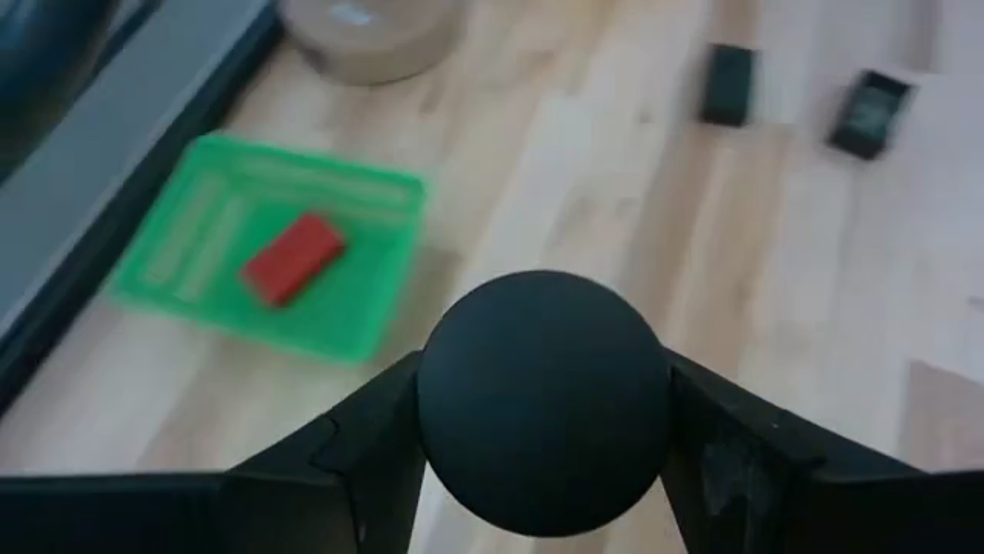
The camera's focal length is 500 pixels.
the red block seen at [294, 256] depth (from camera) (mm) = 314
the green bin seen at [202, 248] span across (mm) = 158
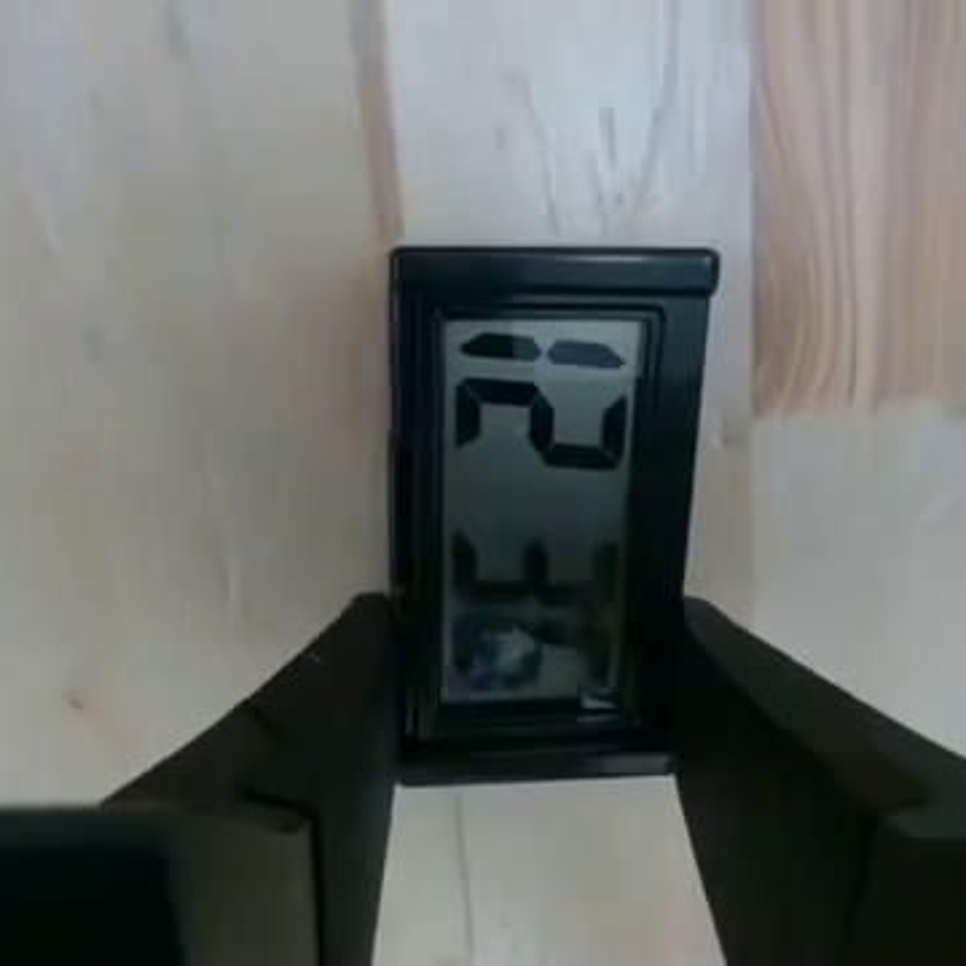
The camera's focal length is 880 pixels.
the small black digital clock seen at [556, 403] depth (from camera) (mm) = 98
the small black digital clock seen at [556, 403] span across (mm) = 34
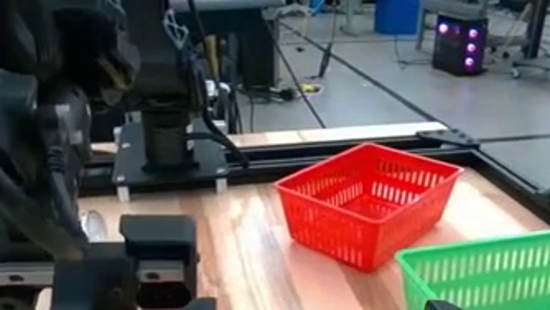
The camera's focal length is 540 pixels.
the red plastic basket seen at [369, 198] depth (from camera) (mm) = 574
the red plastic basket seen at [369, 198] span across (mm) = 155
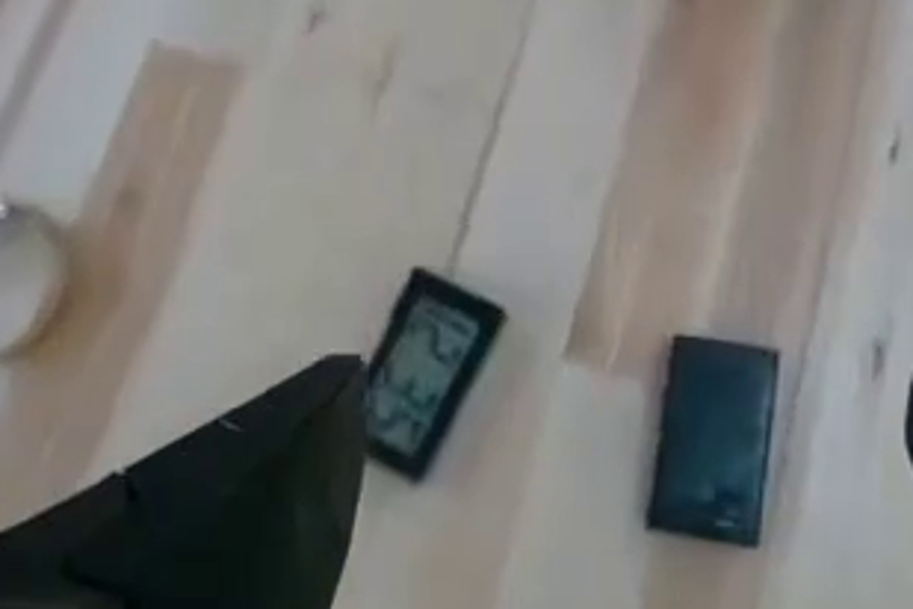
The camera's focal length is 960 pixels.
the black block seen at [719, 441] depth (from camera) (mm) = 303
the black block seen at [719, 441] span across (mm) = 35
